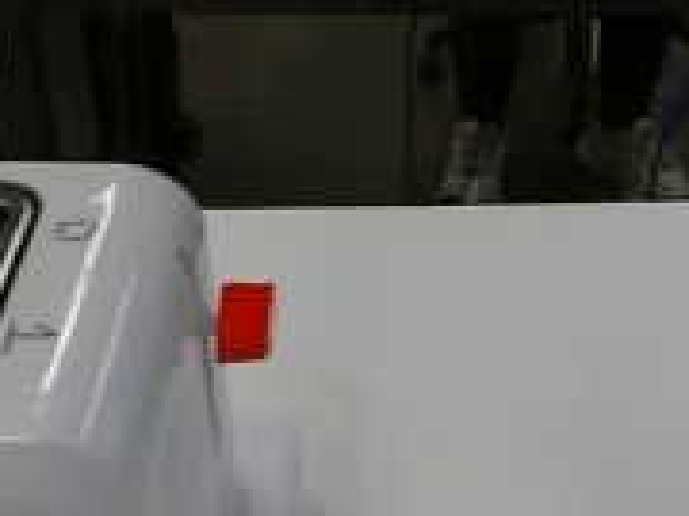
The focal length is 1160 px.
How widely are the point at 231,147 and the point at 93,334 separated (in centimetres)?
169.0

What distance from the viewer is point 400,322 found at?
703 mm

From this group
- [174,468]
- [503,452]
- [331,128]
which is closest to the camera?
[174,468]

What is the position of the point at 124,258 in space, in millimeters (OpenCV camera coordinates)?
(-71, 0, 373)

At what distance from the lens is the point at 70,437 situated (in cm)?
32.1

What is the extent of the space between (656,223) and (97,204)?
479 millimetres

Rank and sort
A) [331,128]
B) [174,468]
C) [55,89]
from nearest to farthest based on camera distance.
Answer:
[174,468]
[55,89]
[331,128]

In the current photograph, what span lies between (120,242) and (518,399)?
13.14 inches

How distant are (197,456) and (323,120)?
1701 mm

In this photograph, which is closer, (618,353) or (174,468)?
(174,468)

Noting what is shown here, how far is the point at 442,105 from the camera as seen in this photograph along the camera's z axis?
211.4cm

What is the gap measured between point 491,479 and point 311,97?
1594 millimetres

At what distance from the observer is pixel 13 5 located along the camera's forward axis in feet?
3.782

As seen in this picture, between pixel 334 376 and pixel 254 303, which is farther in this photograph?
pixel 334 376

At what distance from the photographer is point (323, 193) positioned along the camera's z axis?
1.913 meters

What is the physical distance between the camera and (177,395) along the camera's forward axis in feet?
1.231

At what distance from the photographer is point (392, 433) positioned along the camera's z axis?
63.3 centimetres

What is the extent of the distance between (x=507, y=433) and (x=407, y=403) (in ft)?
0.190

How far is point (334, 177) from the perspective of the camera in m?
1.945

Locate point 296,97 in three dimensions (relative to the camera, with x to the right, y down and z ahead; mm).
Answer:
(-88, -293, 2142)

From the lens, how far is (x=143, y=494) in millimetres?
337

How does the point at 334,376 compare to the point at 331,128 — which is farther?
the point at 331,128

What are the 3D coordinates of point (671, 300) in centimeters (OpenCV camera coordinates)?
(19.9, 2.6, 71.7)
